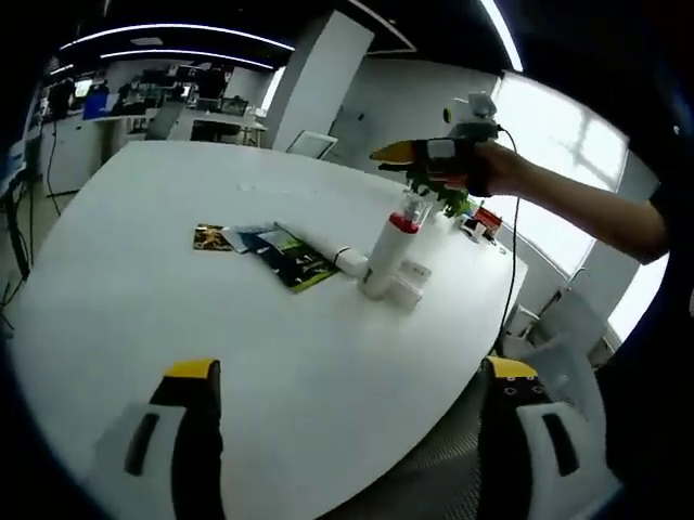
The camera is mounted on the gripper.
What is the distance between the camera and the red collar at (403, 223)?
29.2 cm
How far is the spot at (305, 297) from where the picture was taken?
29.6 cm
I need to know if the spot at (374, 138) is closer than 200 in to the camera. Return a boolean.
true
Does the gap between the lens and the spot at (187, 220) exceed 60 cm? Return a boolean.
false
